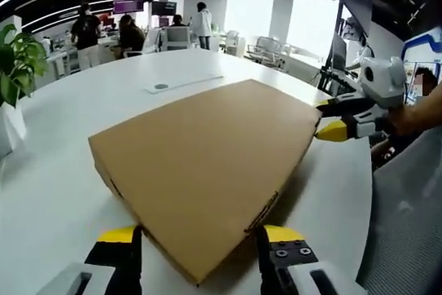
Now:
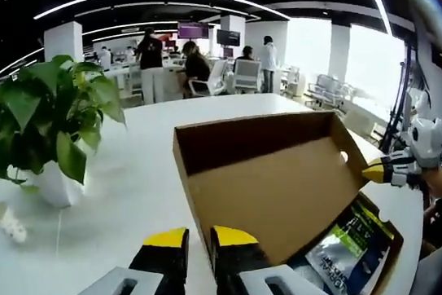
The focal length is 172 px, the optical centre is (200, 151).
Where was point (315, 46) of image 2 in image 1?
[255, 11]
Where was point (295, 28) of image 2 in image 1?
out of view
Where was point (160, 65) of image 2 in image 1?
[96, 43]
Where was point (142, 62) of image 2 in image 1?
[78, 43]
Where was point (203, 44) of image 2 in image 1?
[138, 17]
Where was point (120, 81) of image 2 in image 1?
[60, 67]
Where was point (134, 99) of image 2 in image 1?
hidden
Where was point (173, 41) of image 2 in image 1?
[112, 19]
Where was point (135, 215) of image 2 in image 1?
[55, 137]
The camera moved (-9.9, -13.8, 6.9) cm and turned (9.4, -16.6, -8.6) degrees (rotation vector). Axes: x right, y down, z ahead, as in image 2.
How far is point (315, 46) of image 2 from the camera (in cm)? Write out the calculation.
In image 1: (255, 11)
Lens distortion: too large to triangulate
Depth: about 352.0 cm
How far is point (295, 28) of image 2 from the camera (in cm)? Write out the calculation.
In image 1: out of view, so can't triangulate
Depth: about 385.0 cm
